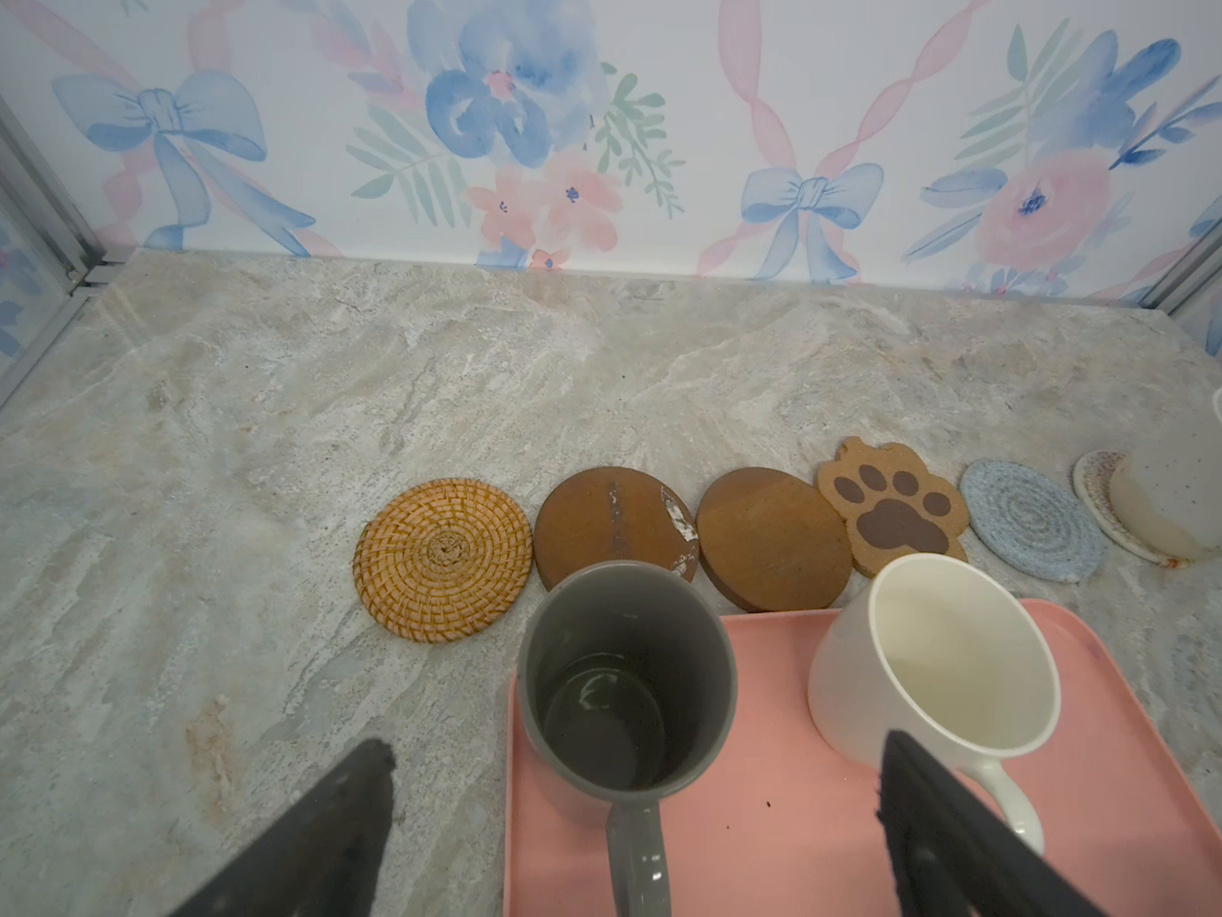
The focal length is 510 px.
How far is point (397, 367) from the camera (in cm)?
41.6
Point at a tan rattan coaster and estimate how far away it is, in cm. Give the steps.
Position in the image: (442, 558)
Opposite edges: (388, 504), (500, 615)
Size in the image = sqrt((500 - 388)**2 + (615 - 504)**2) = 158 px
True size ~ 10.5 cm
Distance from the camera = focal length * true size / size in the image = 510 * 10.5 / 158 = 33.9 cm
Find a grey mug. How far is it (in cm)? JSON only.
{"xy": [625, 663], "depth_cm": 28.5}
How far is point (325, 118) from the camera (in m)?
0.429
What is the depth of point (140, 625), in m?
0.285
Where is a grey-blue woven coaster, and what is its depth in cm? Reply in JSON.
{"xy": [1032, 523], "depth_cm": 39.8}
